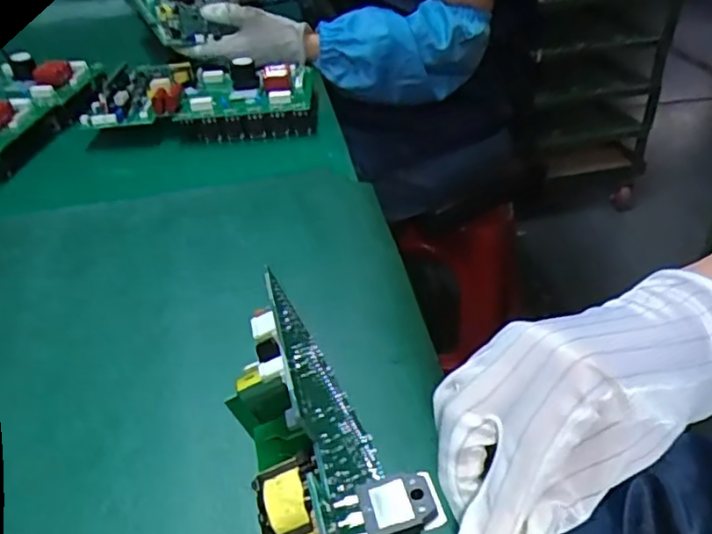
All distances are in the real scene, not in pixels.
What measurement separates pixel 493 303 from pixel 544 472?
0.881 m

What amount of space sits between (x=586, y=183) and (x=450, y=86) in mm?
995

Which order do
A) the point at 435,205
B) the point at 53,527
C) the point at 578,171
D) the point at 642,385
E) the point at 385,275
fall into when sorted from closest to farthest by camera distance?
the point at 642,385 < the point at 53,527 < the point at 385,275 < the point at 435,205 < the point at 578,171

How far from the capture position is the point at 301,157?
0.579 meters

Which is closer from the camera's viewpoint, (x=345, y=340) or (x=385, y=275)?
(x=345, y=340)

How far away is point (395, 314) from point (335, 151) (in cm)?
23.3

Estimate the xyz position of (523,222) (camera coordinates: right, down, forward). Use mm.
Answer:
(441, -117, 1631)

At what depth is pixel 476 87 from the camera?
0.888 metres

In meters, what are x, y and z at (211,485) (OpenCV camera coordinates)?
(-0.069, 0.105, 0.297)

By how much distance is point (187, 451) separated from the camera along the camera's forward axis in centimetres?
31.5

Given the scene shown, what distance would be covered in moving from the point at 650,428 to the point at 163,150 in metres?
0.514

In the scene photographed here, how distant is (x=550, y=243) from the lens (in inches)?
65.65

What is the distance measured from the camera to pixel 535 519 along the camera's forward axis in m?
0.238

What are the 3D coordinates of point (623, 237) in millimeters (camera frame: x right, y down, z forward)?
(748, -82, 1731)

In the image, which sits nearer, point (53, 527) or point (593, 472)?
point (593, 472)

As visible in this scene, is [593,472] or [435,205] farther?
[435,205]

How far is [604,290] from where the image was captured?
5.563 ft

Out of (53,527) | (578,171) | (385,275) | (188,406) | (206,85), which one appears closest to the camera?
(53,527)

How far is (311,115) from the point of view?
62.2cm

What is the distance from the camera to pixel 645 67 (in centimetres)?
160.5

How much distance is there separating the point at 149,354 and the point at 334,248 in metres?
0.155

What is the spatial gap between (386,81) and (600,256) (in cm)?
114.2

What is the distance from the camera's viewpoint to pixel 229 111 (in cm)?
59.5
